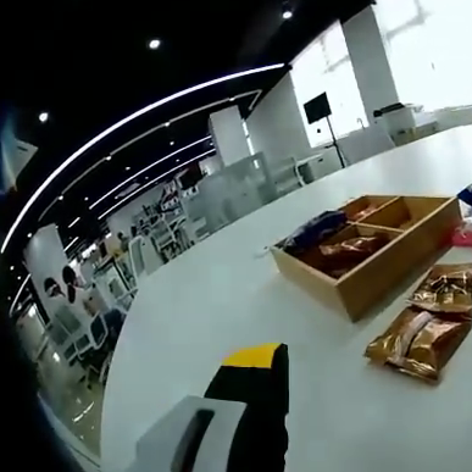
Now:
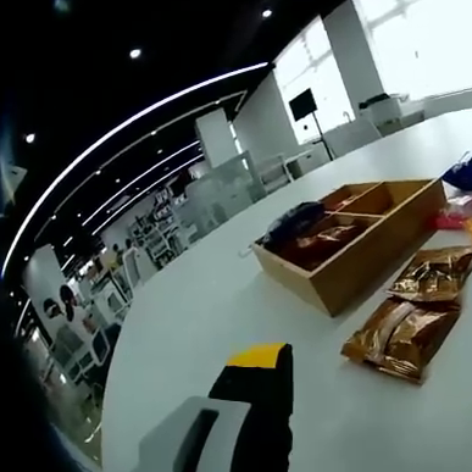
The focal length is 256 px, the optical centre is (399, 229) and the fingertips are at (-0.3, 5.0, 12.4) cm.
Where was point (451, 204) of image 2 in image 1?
[467, 222]
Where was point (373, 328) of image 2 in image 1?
[395, 334]
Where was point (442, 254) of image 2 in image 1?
[457, 269]
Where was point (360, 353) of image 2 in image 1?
[382, 355]
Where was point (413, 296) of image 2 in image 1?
[431, 306]
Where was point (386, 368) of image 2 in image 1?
[406, 370]
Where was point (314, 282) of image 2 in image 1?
[339, 289]
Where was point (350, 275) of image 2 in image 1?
[371, 283]
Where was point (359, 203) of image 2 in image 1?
[378, 215]
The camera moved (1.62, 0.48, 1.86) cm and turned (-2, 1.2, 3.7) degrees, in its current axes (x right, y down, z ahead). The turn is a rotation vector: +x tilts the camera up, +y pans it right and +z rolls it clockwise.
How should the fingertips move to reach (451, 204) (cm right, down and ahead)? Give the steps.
Same point in image 1: (467, 222)
Lens distortion: small
With the camera's turn undone = (467, 222) rotated by (2, -1.2, -3.7) degrees = (461, 209)
Shift in x = 461 − 451 = 10 px
Pixels from centre = 461 − 399 = 62 px
Depth = (focal length × move right − pixels from centre × move ahead) ÷ shift = (256 × 1.62 − 62 × 1.86) ÷ 10 = (414.72 − 115.32) ÷ 10 = 299.4 ÷ 10 = 29.9 cm
Right of the camera ≈ 6.3 cm
Down from the camera ≈ -3.0 cm
Offset = (right, down, depth) − fingertips = (6.3, -3.0, 29.9) − (-0.3, 5.0, 12.4) = (6.6, -8.0, 17.5) cm
If I closed now, would that point be between the fingertips? no
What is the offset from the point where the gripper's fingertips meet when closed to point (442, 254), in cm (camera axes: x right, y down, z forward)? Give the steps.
Same point in image 1: (457, 269)
Lens distortion: too large to triangulate
Estimated depth ≈ 22.9 cm
Right of the camera = (x − centre x) × depth ÷ focal length = (442 − 399) × 22.9 ÷ 256 = 3.8 cm
Down from the camera = (y − centre y) × depth ÷ focal length = (254 − 229) × 22.9 ÷ 256 = 2.2 cm
Offset = (right, down, depth) − fingertips = (3.8, 2.2, 22.9) − (-0.3, 5.0, 12.4) = (4.1, -2.8, 10.5) cm
If I closed now, would that point be between the fingertips? no
